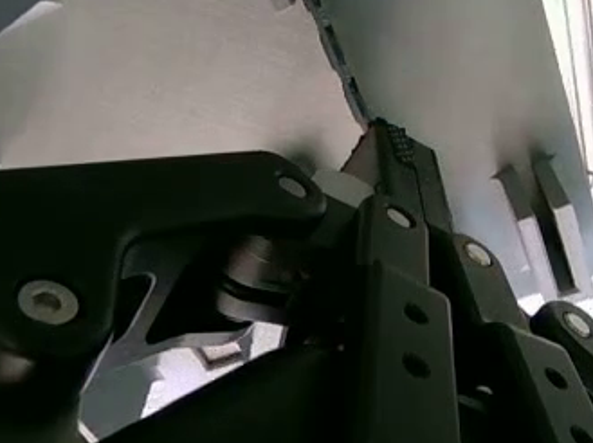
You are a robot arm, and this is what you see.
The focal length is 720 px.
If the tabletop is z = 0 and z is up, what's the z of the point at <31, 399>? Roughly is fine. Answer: roughly 14 centimeters
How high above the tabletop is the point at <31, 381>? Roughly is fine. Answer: roughly 14 centimeters
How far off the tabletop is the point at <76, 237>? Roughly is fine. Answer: roughly 12 centimeters
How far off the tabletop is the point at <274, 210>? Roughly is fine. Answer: roughly 10 centimeters
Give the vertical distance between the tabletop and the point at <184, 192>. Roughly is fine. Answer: roughly 10 centimeters
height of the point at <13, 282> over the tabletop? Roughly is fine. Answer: roughly 13 centimeters
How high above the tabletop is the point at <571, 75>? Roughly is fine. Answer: roughly 0 centimeters
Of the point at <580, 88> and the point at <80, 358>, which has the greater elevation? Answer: the point at <80, 358>
